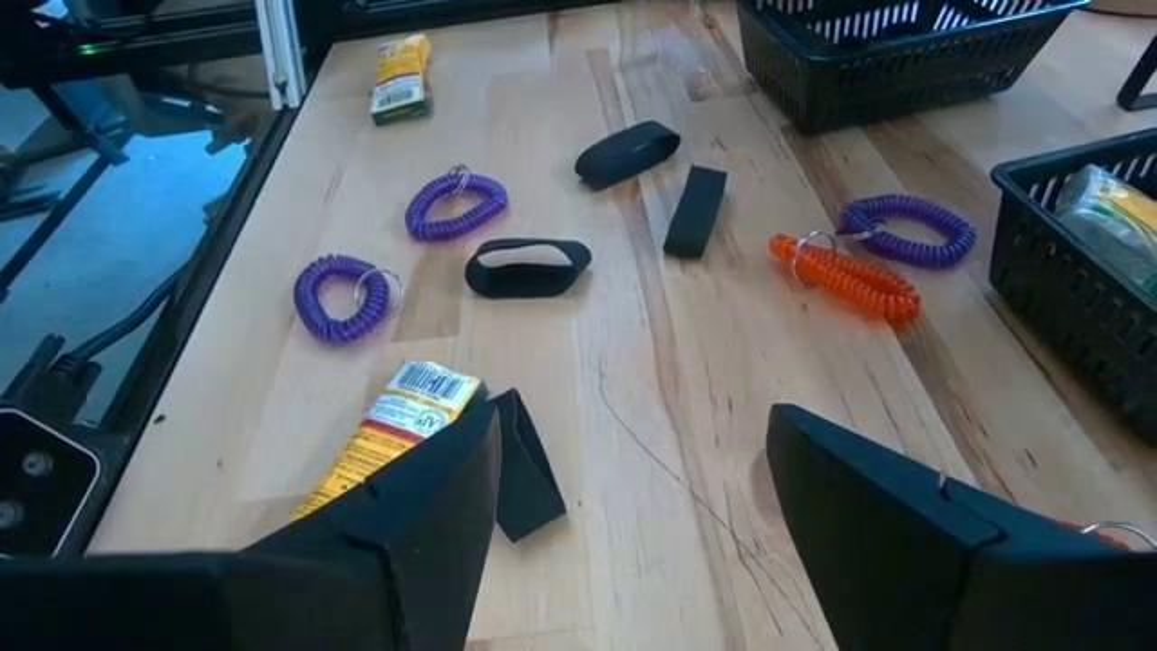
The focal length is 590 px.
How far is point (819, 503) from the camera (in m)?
0.09
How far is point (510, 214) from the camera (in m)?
0.32
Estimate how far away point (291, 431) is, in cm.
23.6
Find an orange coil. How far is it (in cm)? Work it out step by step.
Pixel: (870, 288)
Edges: (771, 239), (918, 312)
Apparent span = sqrt((918 - 771)^2 + (312 - 239)^2) = 164 px
Real span: about 6.7 cm
Depth = focal length * real span / apparent span = 590 * 6.7 / 164 = 24.1 cm
